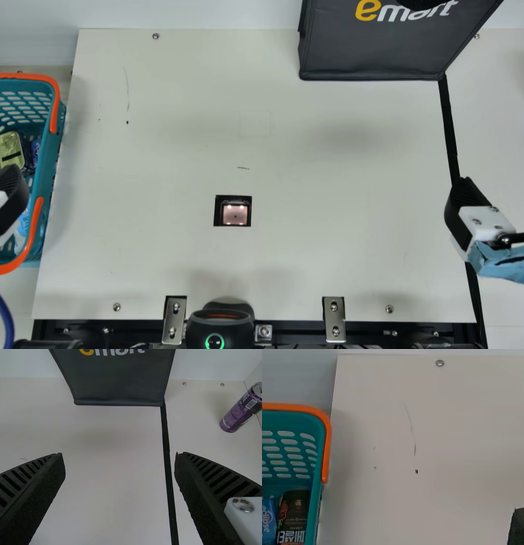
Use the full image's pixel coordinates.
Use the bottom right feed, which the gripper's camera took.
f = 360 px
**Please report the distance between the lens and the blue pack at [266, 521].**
23.1 in.

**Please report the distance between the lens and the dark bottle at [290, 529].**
21.0 in.

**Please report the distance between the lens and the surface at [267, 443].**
22.1 in.

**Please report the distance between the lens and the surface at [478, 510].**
18.5 in.

